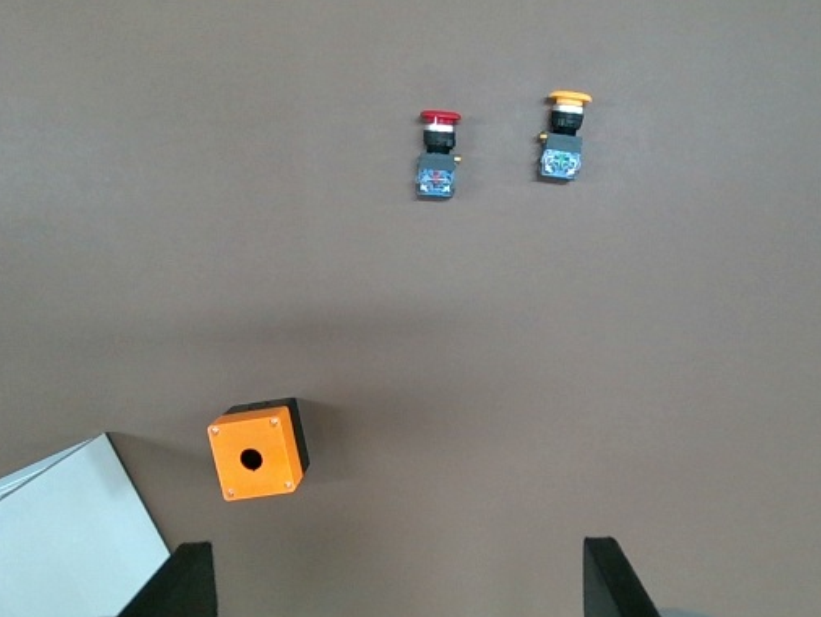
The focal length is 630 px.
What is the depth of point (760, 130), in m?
0.590
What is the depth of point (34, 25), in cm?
59.2
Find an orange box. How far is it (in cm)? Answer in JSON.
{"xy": [262, 458], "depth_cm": 60.5}
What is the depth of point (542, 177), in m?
0.605
